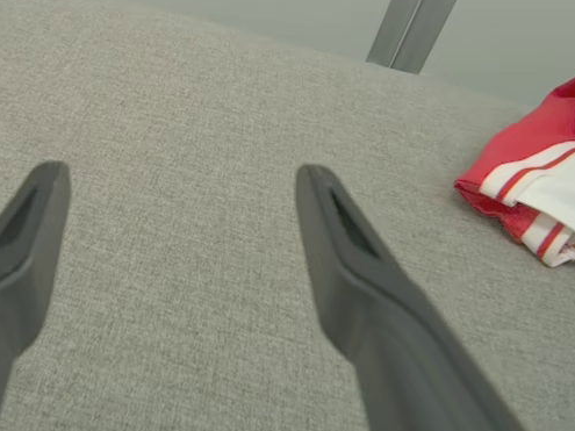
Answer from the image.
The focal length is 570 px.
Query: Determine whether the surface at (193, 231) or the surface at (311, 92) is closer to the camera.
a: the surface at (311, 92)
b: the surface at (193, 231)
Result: b
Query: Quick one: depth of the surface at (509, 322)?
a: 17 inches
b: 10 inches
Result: b
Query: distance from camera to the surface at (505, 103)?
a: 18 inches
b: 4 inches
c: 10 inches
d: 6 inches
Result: a
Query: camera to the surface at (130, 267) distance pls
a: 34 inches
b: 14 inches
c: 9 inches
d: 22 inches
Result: c
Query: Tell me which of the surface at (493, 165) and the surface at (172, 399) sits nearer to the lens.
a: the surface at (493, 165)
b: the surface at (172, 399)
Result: b
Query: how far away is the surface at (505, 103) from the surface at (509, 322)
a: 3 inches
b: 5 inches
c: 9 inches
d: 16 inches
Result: c
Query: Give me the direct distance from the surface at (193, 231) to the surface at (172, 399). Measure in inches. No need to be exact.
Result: 3 inches
